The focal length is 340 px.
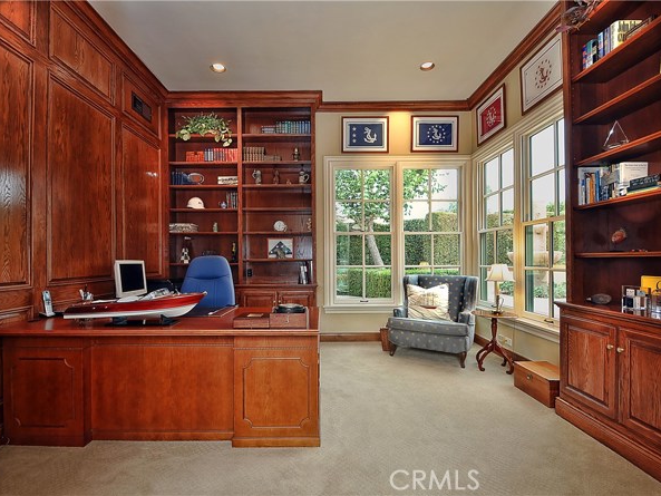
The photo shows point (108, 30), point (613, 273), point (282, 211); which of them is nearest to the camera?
point (613, 273)

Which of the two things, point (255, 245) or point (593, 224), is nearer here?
point (593, 224)

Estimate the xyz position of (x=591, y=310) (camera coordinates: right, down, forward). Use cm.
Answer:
(169, 41, 223)

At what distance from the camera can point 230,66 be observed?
3.68 meters

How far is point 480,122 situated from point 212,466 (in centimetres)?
463

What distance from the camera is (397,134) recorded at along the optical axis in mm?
4711

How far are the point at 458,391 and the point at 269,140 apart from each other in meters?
3.79

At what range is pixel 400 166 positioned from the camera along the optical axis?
4708 millimetres

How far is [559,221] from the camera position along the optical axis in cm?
311

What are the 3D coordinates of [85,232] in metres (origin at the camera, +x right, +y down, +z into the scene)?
(-2.09, -0.13, 2.83)

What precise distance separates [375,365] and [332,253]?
5.42 ft

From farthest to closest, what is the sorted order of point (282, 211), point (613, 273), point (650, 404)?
point (282, 211), point (613, 273), point (650, 404)

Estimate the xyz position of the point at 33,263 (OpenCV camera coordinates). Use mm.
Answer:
(-2075, 110, 2316)

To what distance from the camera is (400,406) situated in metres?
2.63

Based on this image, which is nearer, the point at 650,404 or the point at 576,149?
the point at 650,404

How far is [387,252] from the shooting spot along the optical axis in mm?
4751

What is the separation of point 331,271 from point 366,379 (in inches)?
70.2

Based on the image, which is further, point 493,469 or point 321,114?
point 321,114

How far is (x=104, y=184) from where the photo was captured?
10.1 ft

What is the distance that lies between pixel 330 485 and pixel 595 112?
2821 mm

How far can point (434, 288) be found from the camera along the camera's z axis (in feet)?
13.3

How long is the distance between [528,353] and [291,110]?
4.03 m

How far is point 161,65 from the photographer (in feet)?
12.0
